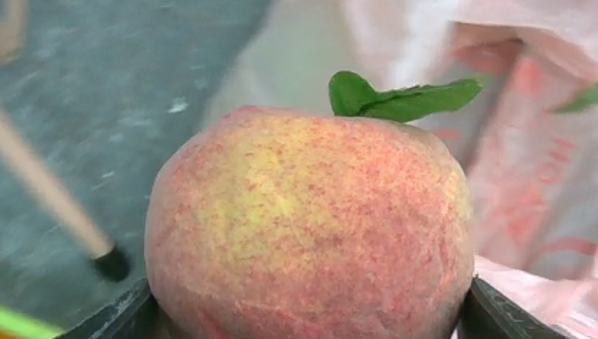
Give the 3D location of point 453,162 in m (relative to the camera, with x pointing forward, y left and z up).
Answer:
(0.130, -0.032, 0.001)

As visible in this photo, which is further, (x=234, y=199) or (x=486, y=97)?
(x=486, y=97)

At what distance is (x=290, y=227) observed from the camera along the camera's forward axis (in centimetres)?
11.1

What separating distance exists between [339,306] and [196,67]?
350 millimetres

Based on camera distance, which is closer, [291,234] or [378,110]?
[291,234]

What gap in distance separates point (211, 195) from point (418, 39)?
0.567 feet

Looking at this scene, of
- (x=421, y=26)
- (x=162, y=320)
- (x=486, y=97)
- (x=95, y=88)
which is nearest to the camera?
(x=162, y=320)

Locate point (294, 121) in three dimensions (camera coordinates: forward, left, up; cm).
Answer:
(12.2, 0.1, 0.9)

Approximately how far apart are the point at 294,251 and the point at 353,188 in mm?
16

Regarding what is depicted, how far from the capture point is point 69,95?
434 mm

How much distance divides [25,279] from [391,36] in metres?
0.278

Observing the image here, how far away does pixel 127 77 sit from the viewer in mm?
437

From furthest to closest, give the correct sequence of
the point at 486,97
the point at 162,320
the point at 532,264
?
the point at 486,97 → the point at 532,264 → the point at 162,320

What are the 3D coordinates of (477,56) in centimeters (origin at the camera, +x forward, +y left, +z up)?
(40.3, -11.5, 7.2)

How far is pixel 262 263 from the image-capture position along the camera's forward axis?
0.110 metres

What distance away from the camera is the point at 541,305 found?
301 millimetres

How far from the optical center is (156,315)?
0.126 m

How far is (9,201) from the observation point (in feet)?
1.354

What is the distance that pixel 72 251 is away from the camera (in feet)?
1.317

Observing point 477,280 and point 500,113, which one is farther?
point 500,113

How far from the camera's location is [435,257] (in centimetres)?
11.7
